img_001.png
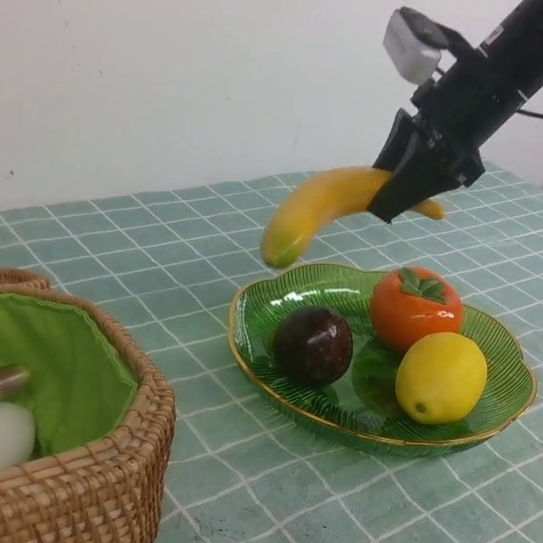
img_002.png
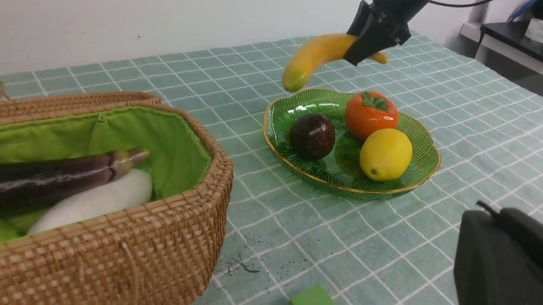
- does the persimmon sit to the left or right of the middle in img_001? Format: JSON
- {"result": "right"}
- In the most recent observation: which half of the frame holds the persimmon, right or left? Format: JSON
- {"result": "right"}
